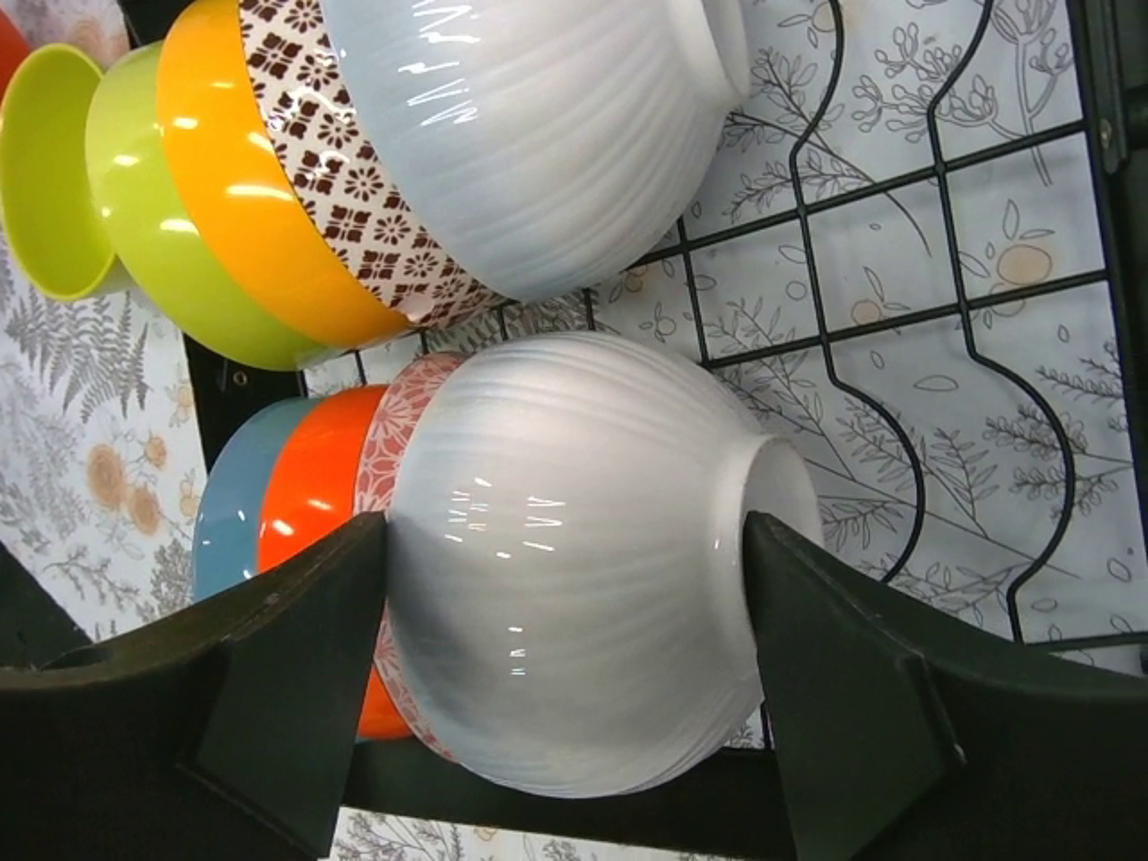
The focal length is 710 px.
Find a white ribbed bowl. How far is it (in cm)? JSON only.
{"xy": [583, 474], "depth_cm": 13.3}
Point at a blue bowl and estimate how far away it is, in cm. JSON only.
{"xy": [225, 546], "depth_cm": 18.5}
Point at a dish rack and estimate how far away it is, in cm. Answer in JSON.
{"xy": [723, 808], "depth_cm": 19.6}
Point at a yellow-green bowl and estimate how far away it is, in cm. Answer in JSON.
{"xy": [162, 250], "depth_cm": 19.4}
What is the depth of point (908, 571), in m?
0.216
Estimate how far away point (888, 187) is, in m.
0.185
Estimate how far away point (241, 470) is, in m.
0.195
